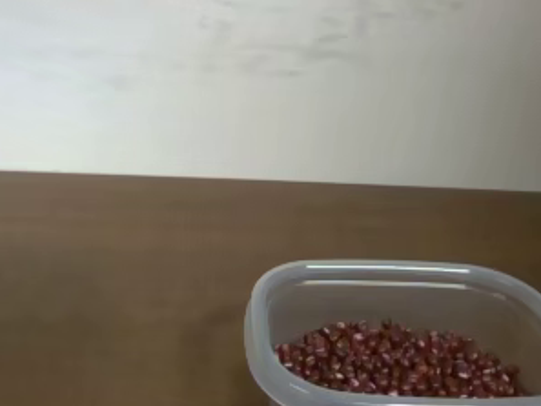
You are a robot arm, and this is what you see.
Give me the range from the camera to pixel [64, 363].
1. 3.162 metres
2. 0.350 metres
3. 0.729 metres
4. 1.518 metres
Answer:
2
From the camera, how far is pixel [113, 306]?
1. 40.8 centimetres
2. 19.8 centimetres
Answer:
1
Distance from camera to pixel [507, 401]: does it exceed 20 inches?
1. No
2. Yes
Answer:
1
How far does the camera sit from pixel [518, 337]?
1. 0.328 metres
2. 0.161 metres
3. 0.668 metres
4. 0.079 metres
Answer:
1
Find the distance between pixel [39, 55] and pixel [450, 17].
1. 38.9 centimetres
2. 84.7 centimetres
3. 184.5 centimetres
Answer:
1
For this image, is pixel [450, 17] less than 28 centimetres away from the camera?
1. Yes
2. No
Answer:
2
